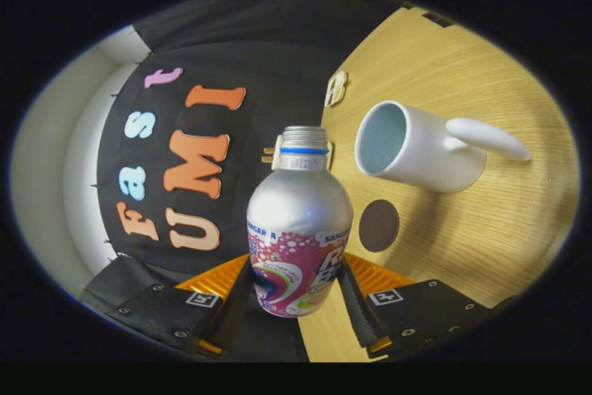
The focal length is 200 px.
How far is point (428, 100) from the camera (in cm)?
16.7
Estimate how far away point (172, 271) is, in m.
0.999
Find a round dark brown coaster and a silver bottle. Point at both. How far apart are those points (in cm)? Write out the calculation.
Round dark brown coaster: pixel (378, 225), depth: about 26.2 cm
Silver bottle: pixel (300, 215), depth: about 9.4 cm
Difference across the image: about 13.7 cm
Depth difference = 26.2 - 9.4 = 16.8 cm
Total distance = sqrt(difference across the image^2 + depth difference^2) = sqrt(13.7^2 + 16.8^2) = 21.7 cm
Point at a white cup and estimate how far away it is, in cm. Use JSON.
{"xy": [420, 146], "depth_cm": 10.6}
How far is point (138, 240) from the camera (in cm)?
90.1
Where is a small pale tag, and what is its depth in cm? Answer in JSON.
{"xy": [335, 88], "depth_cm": 46.5}
